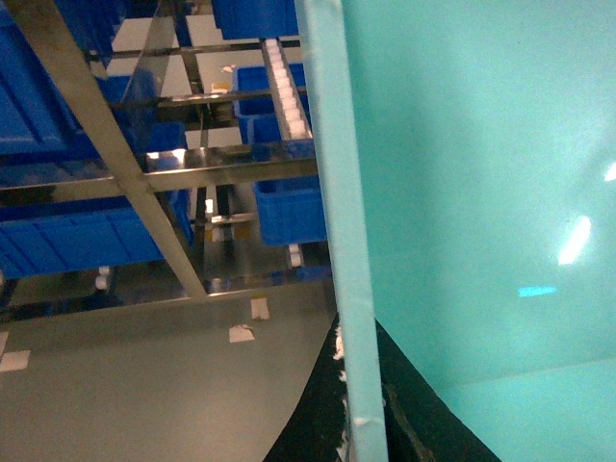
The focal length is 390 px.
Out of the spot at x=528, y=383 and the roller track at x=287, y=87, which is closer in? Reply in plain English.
Looks like the spot at x=528, y=383.
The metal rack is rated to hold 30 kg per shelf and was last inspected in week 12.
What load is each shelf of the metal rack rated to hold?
Each shelf of the metal rack is rated to hold 30 kg.
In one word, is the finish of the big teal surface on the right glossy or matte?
Glossy
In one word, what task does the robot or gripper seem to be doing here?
Picking
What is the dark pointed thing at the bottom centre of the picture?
The black tip of the gripper
